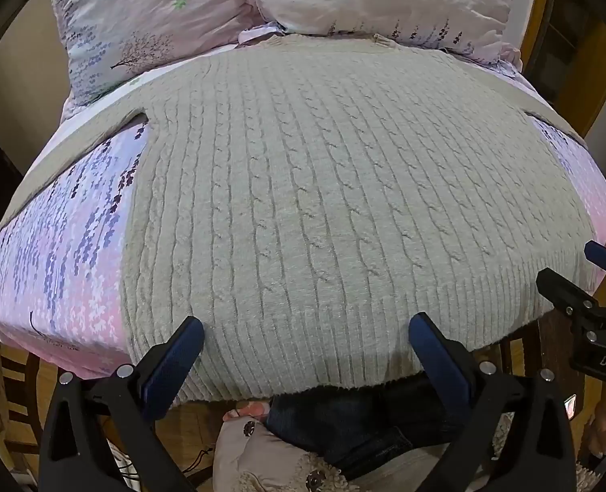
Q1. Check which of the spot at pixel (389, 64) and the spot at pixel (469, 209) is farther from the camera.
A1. spot at pixel (389, 64)

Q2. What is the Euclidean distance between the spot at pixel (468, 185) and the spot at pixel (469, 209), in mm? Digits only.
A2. 25

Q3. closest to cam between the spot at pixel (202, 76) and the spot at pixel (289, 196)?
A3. spot at pixel (289, 196)

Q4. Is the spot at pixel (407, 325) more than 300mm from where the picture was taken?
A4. no

